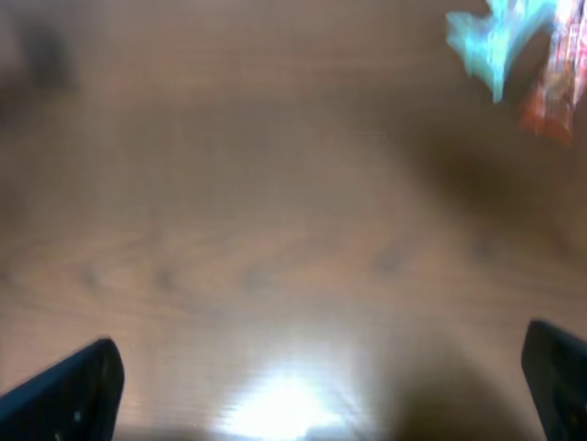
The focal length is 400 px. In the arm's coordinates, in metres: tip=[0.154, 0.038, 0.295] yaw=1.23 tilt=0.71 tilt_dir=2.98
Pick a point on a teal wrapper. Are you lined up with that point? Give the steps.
Teal wrapper: at (488, 38)
Going straight down, the gripper lands at: (361, 338)
Error right in the picture ≈ 0.136 m
Error up in the picture ≈ 0.287 m
Picture right, in the arm's axes = (cos(yaw), sin(yaw)) = (cos(1.23), sin(1.23)) = (0.334, 0.942)
Picture up, in the arm's axes = (-sin(yaw), cos(yaw)) = (-0.942, 0.334)
Move = error right * picture right + error up * picture up = 0.136 * (0.334, 0.942) + 0.287 * (-0.942, 0.334) = (-0.225, 0.224) m
Goal = tip + move = (0.154, 0.038) + (-0.225, 0.224) = (-0.071, 0.262) m
Distance to move = sqrt((-0.225)^2 + 0.224^2) = 0.317 m
Lined up (within 0.02 m)? 0.317 >= 0.02, so no
